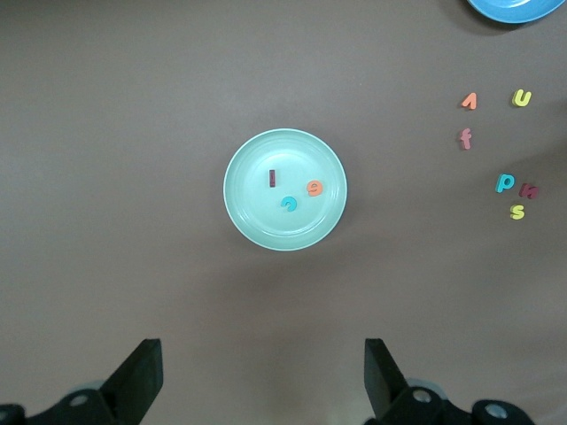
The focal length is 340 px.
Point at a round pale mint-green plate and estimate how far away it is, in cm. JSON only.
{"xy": [299, 158], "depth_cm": 55.9}
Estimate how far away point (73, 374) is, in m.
0.633
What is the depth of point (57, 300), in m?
0.605
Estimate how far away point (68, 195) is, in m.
0.570
